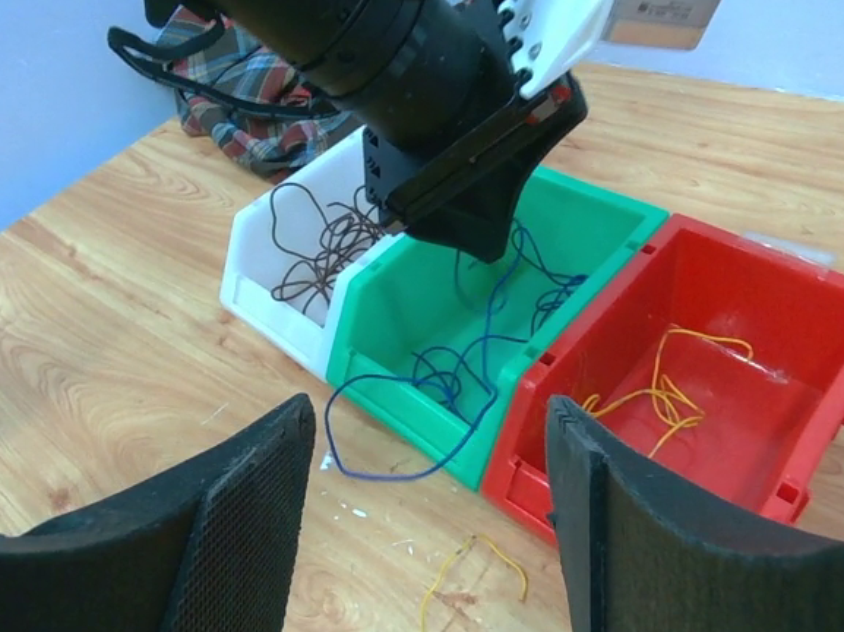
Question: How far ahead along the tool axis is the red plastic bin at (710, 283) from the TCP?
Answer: The red plastic bin at (710, 283) is 16.4 centimeters ahead.

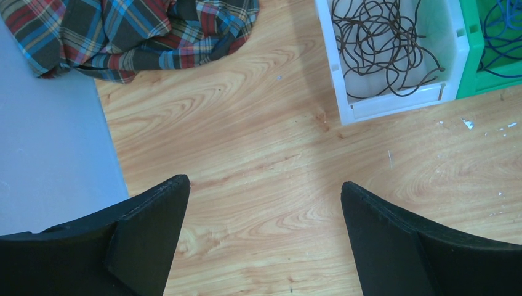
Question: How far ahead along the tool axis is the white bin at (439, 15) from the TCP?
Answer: The white bin at (439, 15) is 18.4 centimeters ahead.

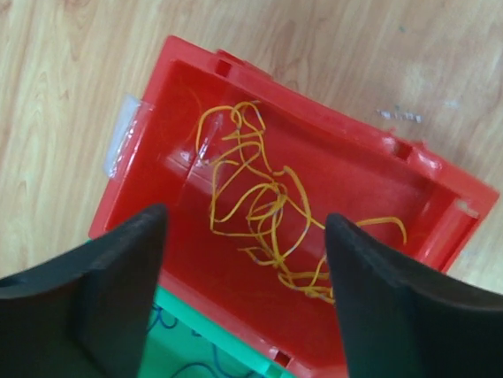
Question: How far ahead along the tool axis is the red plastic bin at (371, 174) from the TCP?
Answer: The red plastic bin at (371, 174) is 6.8 centimeters ahead.

